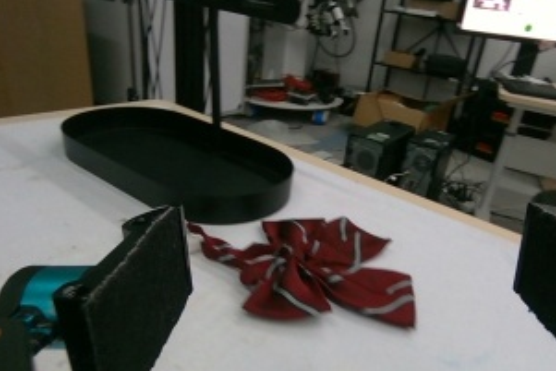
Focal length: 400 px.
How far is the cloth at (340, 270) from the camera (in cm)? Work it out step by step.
True span ≈ 14.4 cm
Endpoints: (222, 263), (404, 274)
Span in pixels = √((404 − 222)² + (274 − 263)²) = 182 px
Depth = focal length × true span ÷ span in pixels = 400 × 14.4 ÷ 182 = 31.6 cm
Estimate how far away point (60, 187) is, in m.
0.384
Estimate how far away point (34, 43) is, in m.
1.619
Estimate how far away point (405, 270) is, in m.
0.334
